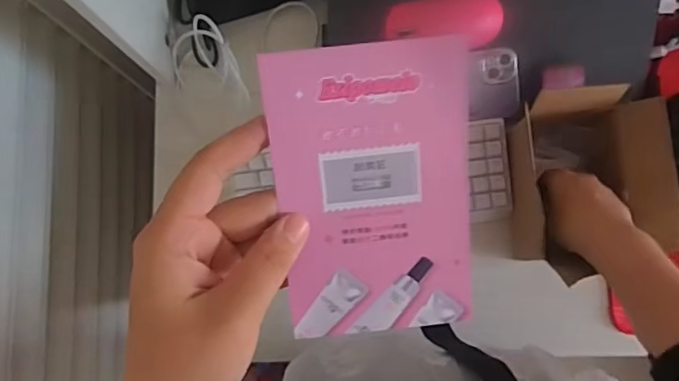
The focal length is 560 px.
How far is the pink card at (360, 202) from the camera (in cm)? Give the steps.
Edges: (368, 42), (368, 332)
Physical size ~ 13.4 cm
Apparent size = 332 - 42 = 290 px
Depth = focal length * physical size / apparent size = 560 * 13.4 / 290 = 25.9 cm
